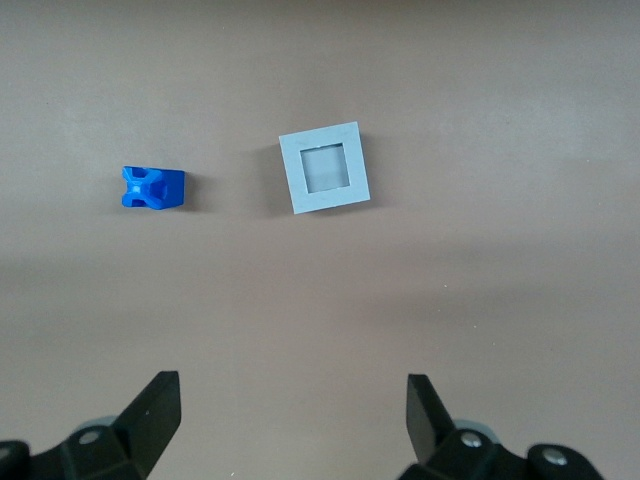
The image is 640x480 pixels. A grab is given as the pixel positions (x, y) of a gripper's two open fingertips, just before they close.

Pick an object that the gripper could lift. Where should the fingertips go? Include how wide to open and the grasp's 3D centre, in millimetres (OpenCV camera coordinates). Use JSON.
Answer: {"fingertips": [[144, 159], [152, 215]], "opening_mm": 65, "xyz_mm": [-206, -62, 449]}

